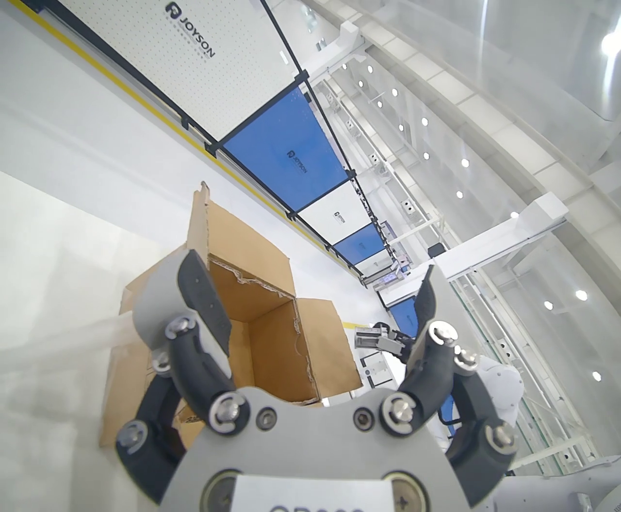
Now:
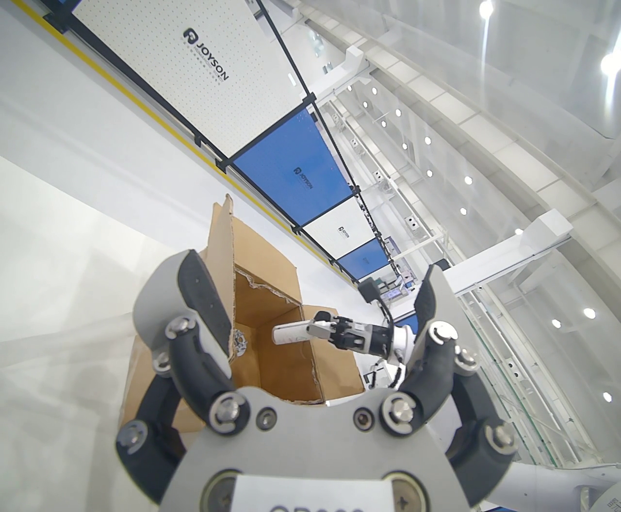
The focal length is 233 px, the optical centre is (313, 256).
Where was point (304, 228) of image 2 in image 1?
[300, 213]
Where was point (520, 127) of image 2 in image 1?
[518, 108]
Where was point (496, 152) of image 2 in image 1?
[493, 133]
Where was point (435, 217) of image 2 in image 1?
[432, 201]
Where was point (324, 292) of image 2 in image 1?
[320, 278]
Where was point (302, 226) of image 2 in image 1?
[298, 212]
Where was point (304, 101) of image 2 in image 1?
[297, 79]
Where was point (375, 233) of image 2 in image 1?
[371, 218]
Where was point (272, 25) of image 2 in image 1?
[263, 1]
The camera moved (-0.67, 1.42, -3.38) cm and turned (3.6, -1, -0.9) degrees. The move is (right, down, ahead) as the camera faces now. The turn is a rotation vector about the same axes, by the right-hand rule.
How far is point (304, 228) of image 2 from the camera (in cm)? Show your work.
Same point in image 1: (300, 213)
Lens distortion: small
Corrected for the turn = (300, 213) rotated by (-3.6, 1, 0.9) degrees = (305, 228)
Shift in x = 305 - 304 = 1 px, too small to triangulate
Depth by eye ≈ 348.9 cm
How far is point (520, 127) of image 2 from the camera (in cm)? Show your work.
Same point in image 1: (518, 108)
Lens distortion: too large to triangulate
Depth by eye ≈ 474.7 cm
